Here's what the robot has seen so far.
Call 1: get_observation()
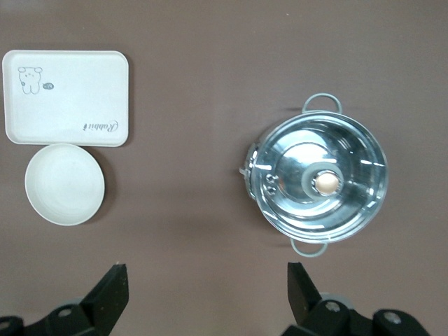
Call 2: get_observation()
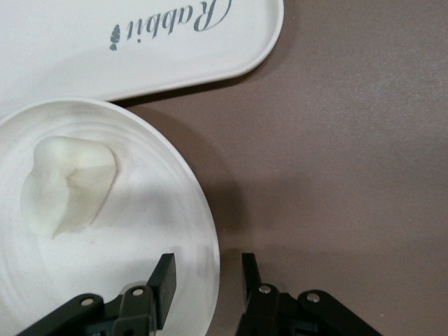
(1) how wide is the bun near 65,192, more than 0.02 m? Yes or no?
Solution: yes
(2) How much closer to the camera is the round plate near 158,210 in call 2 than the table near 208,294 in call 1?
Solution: 0.477 m
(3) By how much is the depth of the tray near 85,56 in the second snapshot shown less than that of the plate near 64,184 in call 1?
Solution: 0.474 m
